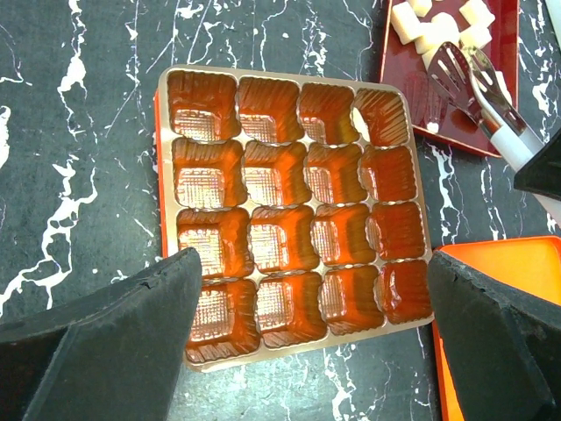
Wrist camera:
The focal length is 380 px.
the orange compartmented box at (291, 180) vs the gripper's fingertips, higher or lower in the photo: Higher
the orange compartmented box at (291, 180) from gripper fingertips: 143 millimetres
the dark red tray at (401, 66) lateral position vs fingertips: Right by 84 millimetres
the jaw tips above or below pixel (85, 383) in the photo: Above
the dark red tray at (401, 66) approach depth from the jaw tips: 271 millimetres
